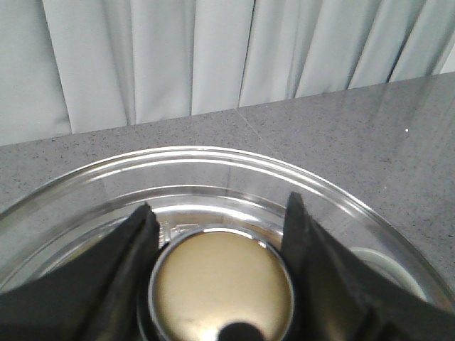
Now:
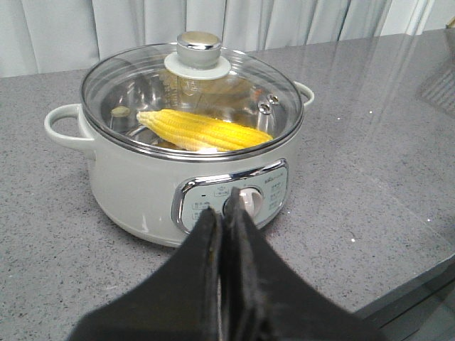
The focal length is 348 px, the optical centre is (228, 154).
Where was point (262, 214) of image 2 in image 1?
out of view
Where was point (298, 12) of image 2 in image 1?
[343, 50]
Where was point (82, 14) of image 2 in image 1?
[39, 70]
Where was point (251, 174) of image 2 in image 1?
out of view
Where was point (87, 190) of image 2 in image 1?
out of view
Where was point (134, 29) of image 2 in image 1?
[118, 85]
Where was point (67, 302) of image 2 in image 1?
out of view
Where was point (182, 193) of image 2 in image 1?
out of view
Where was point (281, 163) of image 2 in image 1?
out of view
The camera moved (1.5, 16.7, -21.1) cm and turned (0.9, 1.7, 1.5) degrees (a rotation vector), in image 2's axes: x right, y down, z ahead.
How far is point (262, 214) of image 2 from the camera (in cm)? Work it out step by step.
Same point in image 1: out of view, so can't triangulate
Depth ≈ 34.7 cm
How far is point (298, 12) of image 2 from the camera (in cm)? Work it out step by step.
Same point in image 1: (343, 50)
Lens distortion: small
With the camera's turn undone = (343, 50) rotated by (-0.9, -1.7, -1.5) degrees = (329, 54)
Parallax in y = 54 - 12 = 42 px
Pixels from centre = 54 - 154 = -100 px
Depth = (focal length * move down - pixels from centre * move ahead) / parallax = (348 * 16.7 - (-100) * (-21.1)) / 42 = (5811.6 - 2110) / 42 = 3701.6 / 42 = 88.1 cm
